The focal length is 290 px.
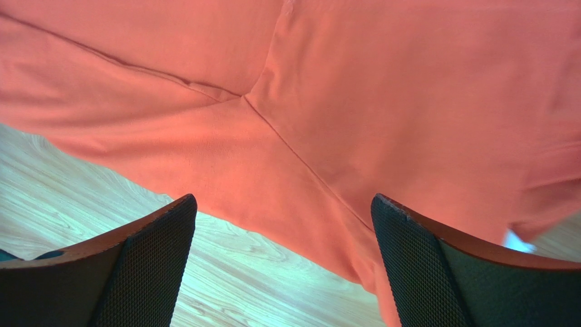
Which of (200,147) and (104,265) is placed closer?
(104,265)

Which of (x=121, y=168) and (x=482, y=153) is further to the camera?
(x=121, y=168)

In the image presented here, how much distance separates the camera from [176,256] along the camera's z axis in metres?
0.119

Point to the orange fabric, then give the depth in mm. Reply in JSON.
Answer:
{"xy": [409, 101], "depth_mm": 186}

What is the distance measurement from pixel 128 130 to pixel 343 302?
23.4 cm

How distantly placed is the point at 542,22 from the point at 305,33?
0.426ft

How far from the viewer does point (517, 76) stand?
169 millimetres

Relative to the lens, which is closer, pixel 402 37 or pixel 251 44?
pixel 402 37

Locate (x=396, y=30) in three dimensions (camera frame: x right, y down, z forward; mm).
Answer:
(66, -79, 174)

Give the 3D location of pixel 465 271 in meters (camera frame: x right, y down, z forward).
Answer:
(0.043, 0.026, 0.070)

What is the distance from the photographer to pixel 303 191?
0.739 feet

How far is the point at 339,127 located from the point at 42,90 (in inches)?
9.86

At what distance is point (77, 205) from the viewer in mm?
284

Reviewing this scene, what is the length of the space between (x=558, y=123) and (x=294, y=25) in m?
0.169

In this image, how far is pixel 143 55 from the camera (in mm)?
215

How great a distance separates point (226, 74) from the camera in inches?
8.12

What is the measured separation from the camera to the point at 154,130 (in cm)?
23.5

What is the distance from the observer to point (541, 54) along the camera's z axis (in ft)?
0.534
